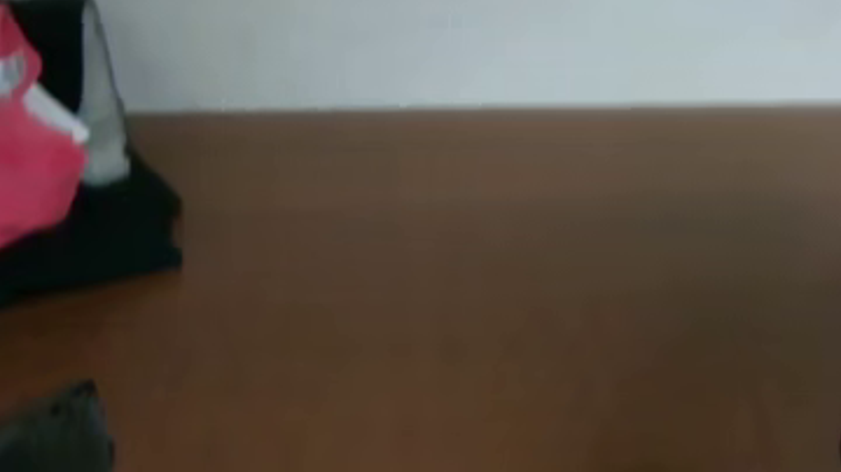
Input: What's the spacing between the jaw tips and the dark charcoal garment at (110, 241)?
Output: Approximately 38.6 cm.
